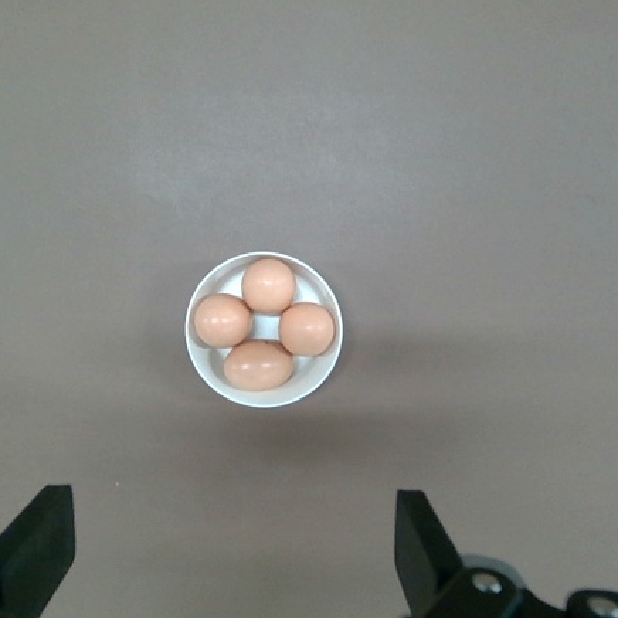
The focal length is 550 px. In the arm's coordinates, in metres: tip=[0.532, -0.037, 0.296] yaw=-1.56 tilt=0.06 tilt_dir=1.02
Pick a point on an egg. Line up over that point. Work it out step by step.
Egg: pixel (258, 366)
Going straight down, the gripper lands at: (277, 349)
Gap right in the picture ≈ -0.013 m
Gap up in the picture ≈ -0.012 m
Picture right, in the arm's axes = (cos(yaw), sin(yaw)) = (cos(-1.56), sin(-1.56)) = (0.011, -1.000)
Picture up, in the arm's axes = (-sin(yaw), cos(yaw)) = (1.000, 0.011)
Move = gap right × picture right + gap up × picture up = -0.013 × (0.011, -1.000) + (-0.012) × (1.000, 0.011) = (-0.012, 0.013) m
Target = tip + move = (0.532, -0.037) + (-0.012, 0.013) = (0.520, -0.024) m
Length of the move = √((-0.012)² + 0.013²) = 0.018 m
Lined up before the move (within 0.02 m)? 0.018 < 0.02, so yes
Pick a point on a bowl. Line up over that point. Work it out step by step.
Bowl: pixel (223, 281)
Going straight down, the gripper lands at: (277, 349)
Gap right in the picture ≈ -0.042 m
Gap up in the picture ≈ 0.052 m
Picture right, in the arm's axes = (cos(yaw), sin(yaw)) = (cos(-1.56), sin(-1.56)) = (0.011, -1.000)
Picture up, in the arm's axes = (-sin(yaw), cos(yaw)) = (1.000, 0.011)
Move = gap right × picture right + gap up × picture up = -0.042 × (0.011, -1.000) + 0.052 × (1.000, 0.011) = (0.052, 0.043) m
Target = tip + move = (0.532, -0.037) + (0.052, 0.043) = (0.584, 0.006) m
Length of the move = √(0.052² + 0.043²) = 0.067 m
Lined up before the move (within 0.02 m)? 0.067 ≥ 0.02, so no
